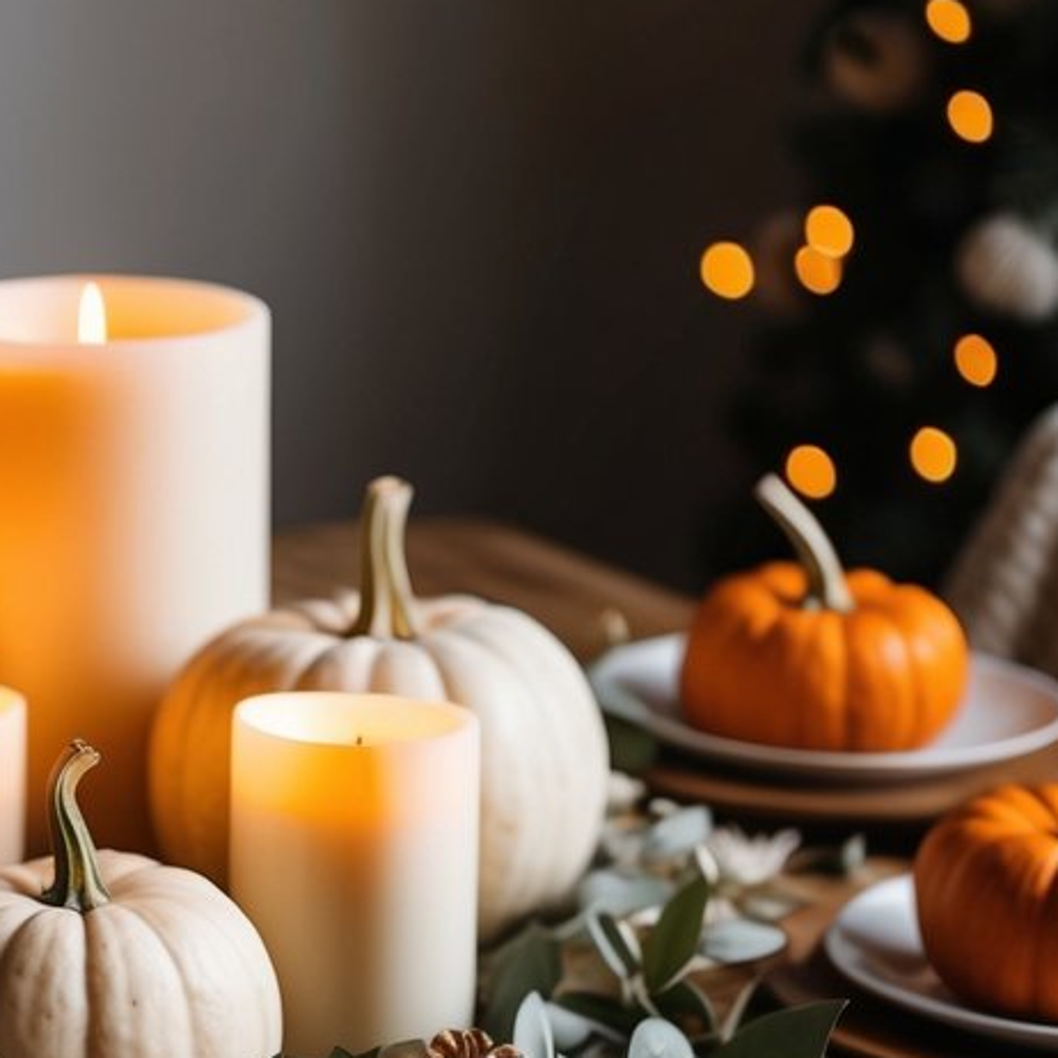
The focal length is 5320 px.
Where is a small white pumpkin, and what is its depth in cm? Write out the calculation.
Position in the image: (422, 665)
Endpoints: (184, 672), (605, 756)
Size in the image = √((605 − 184)² + (756 − 672)²) = 429 px
Real size ≈ 15.0 cm
Distance = focal length × real size ÷ size in the image = 5320 × 15.0 ÷ 429 = 186.0 cm
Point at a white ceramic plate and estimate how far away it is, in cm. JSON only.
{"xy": [958, 747], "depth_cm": 208.9}
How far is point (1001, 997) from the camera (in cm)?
179.0
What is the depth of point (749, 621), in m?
2.08
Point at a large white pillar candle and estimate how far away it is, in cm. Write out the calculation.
Position in the image: (92, 502)
Endpoints: (37, 850), (111, 278)
Size in the image = √((111 − 37)² + (850 − 278)²) = 577 px
Real size ≈ 20.5 cm
Distance = focal length × real size ÷ size in the image = 5320 × 20.5 ÷ 577 = 189.0 cm
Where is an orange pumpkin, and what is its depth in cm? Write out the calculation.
Position in the image: (820, 649)
Endpoints: (692, 626), (967, 681)
Size in the image = √((967 − 692)² + (681 − 626)²) = 280 px
Real size ≈ 10.9 cm
Distance = focal length × real size ÷ size in the image = 5320 × 10.9 ÷ 280 = 207.1 cm
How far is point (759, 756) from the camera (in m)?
2.06
